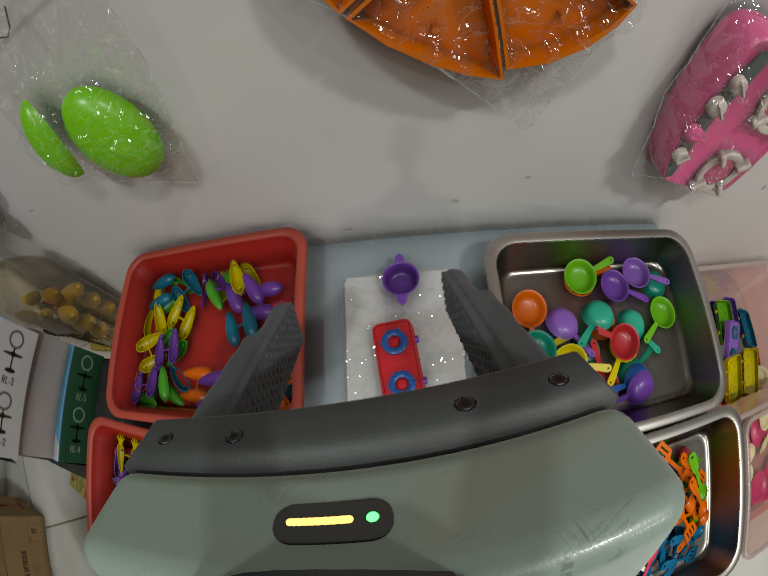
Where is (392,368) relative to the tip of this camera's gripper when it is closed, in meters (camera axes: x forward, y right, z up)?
(0.155, 0.016, -0.070)

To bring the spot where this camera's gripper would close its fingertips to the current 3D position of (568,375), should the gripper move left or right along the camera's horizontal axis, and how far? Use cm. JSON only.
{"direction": "right", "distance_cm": 4.7}

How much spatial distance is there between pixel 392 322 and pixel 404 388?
0.069 meters

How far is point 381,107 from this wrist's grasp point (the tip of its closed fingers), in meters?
0.168

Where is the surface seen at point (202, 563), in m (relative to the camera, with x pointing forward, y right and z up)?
(0.037, -0.028, -0.042)

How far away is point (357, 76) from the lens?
0.735 ft

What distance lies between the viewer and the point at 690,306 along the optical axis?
0.312 metres

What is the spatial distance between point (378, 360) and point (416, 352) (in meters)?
0.039

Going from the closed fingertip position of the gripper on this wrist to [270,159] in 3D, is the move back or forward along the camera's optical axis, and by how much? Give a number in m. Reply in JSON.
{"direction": "forward", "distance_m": 0.112}

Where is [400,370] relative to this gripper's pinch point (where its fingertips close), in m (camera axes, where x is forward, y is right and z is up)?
(0.153, 0.024, -0.071)

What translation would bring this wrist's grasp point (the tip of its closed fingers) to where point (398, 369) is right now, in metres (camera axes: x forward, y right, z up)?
(0.154, 0.022, -0.070)

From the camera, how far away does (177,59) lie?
185mm

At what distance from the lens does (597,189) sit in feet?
1.131

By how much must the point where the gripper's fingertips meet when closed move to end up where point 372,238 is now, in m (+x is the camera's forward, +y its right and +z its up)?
(0.252, -0.007, 0.073)

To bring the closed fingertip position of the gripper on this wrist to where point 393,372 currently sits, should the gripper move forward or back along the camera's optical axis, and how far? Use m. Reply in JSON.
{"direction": "forward", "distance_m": 0.153}

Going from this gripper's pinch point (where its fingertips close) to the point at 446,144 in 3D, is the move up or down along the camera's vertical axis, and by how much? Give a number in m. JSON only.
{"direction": "up", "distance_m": 0.139}

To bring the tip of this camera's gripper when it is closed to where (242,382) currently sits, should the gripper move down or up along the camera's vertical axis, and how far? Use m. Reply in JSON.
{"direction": "down", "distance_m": 0.023}

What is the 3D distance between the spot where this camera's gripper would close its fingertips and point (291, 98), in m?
0.178

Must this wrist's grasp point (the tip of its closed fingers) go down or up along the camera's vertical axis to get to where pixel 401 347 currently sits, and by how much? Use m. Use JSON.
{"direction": "down", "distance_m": 0.049}
